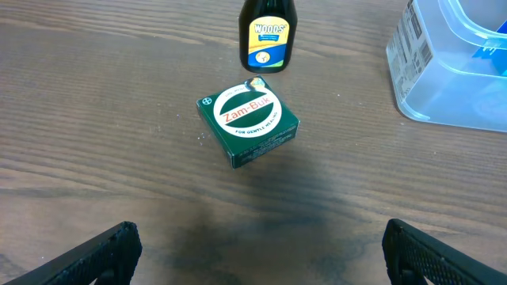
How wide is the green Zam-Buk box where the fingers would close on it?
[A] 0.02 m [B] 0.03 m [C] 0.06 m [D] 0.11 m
C
